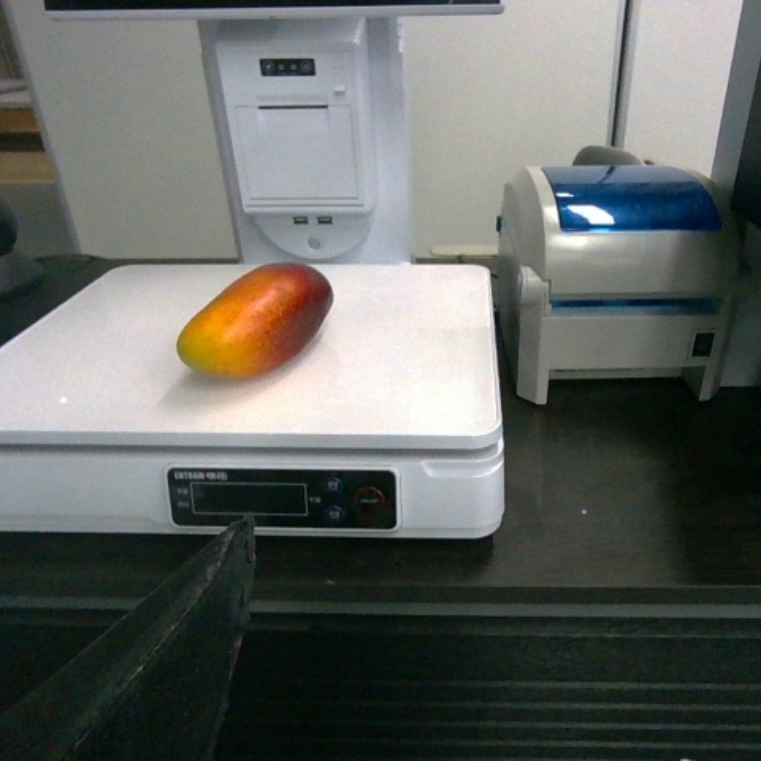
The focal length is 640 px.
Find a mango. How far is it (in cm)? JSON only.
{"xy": [254, 321], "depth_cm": 38.9}
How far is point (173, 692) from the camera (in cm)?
7.7
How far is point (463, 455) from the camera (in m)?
0.372
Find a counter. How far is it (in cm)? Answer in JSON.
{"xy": [646, 490], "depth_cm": 45.4}
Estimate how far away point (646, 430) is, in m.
0.515
